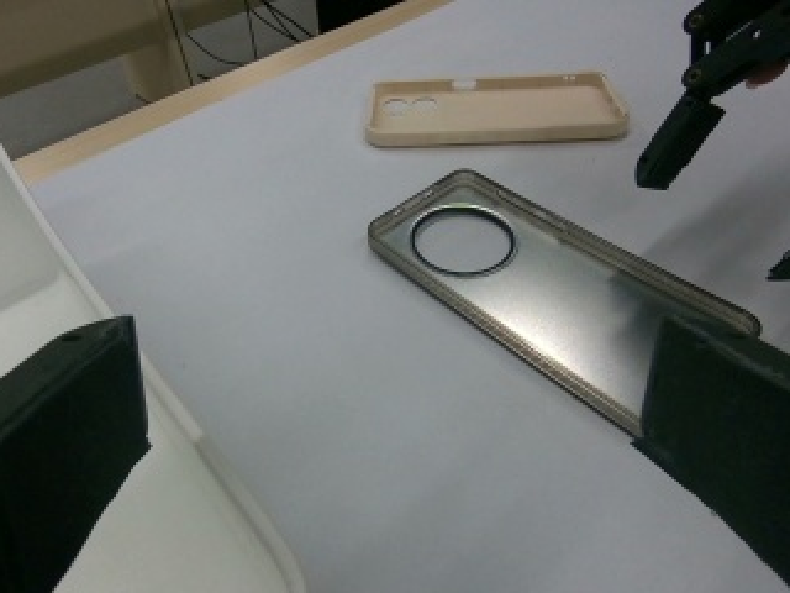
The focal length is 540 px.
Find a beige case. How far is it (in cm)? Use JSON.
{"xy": [549, 107], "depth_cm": 37.5}
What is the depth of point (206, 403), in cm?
22.8
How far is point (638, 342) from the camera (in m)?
0.230
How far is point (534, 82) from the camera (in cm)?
39.3
